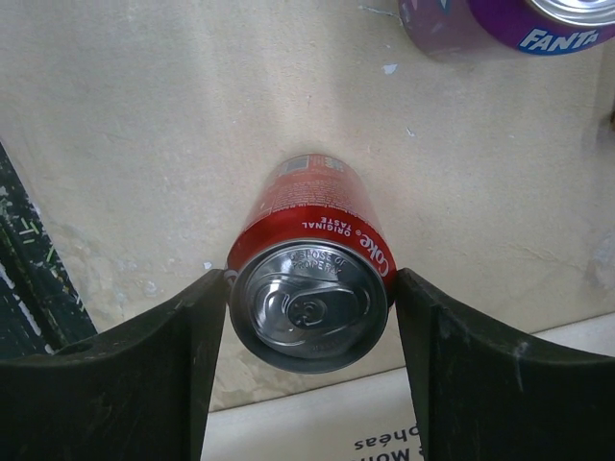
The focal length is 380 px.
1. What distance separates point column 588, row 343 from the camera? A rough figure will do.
27 cm
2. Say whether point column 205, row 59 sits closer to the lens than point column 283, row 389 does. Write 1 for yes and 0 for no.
1
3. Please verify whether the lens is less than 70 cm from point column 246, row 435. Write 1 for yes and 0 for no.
1
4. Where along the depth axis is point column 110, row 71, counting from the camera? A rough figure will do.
21 cm
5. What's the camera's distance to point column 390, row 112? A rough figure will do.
21 cm
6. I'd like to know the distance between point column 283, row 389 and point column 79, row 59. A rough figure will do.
26 cm
